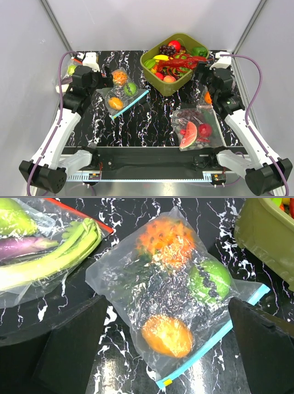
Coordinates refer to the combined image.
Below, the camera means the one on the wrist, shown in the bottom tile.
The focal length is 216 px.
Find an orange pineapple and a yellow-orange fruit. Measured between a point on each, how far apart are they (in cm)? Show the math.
Orange pineapple: pixel (165, 241), depth ≈ 36.0 cm
Yellow-orange fruit: pixel (167, 335), depth ≈ 35.0 cm
Offset across the image ≈ 15.4 cm
Depth offset = 36.0 - 35.0 = 1.0 cm
Total distance = √(offset across the image² + depth offset²) = √(15.4² + 1.0²) = 15.4 cm
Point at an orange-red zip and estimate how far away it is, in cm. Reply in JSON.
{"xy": [58, 204], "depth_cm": 46.0}
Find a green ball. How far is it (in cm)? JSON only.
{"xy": [209, 282], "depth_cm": 36.5}
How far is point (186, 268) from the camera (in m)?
0.368
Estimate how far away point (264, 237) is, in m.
0.384
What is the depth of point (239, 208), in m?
0.518
